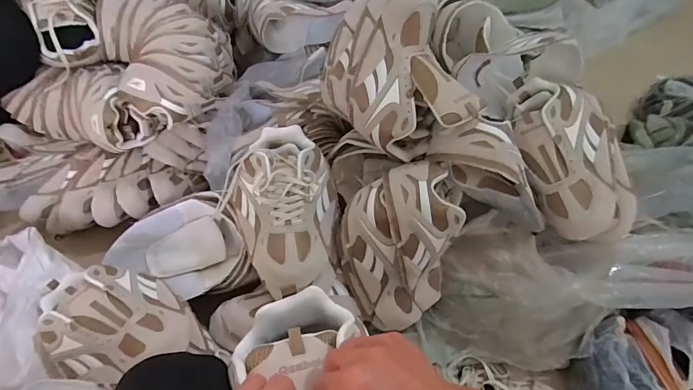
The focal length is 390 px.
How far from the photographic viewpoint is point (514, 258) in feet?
2.11

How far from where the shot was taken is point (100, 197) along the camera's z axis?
28.49 inches

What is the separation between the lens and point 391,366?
265 millimetres

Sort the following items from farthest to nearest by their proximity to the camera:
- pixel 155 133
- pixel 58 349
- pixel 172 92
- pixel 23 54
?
pixel 23 54
pixel 155 133
pixel 172 92
pixel 58 349

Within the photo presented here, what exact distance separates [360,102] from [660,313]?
639 millimetres

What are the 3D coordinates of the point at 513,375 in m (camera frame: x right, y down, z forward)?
(0.299, 0.323, 0.700)

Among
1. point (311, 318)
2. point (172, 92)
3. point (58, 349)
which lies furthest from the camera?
point (172, 92)

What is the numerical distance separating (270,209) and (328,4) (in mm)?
573

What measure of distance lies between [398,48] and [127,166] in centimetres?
57.3

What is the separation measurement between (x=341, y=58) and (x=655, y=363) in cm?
70.9

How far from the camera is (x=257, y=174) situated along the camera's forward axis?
1.974 feet

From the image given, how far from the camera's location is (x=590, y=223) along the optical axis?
23.84 inches

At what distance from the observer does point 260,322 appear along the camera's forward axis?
1.223 feet

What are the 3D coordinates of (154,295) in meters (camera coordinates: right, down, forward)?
(-0.301, 0.157, 0.610)

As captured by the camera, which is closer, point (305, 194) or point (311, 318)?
point (311, 318)

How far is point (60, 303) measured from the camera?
57.4 cm

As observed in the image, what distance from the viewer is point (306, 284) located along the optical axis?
604 mm

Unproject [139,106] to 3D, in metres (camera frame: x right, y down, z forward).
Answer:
(-0.353, -0.152, 0.667)

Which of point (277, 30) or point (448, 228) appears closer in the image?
point (448, 228)

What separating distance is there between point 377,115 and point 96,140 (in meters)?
0.55

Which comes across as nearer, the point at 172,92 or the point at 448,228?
the point at 448,228

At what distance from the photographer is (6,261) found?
69.6cm

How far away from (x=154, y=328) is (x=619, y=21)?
166.8 cm
